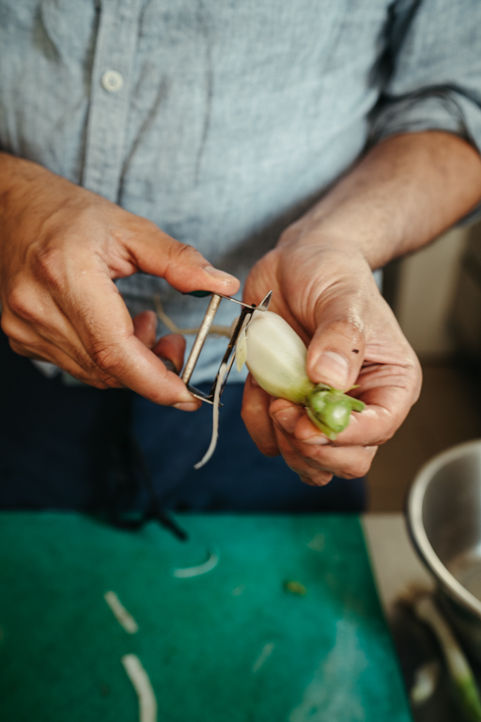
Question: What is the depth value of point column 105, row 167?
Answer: 496 millimeters

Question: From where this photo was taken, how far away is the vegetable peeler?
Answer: 413 millimeters

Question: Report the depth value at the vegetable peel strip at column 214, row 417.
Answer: 428 millimeters

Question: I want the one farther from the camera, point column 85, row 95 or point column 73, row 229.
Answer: point column 85, row 95

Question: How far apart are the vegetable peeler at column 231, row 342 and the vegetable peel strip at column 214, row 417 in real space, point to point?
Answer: 48 millimeters

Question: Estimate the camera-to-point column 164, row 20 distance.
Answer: 472 millimeters

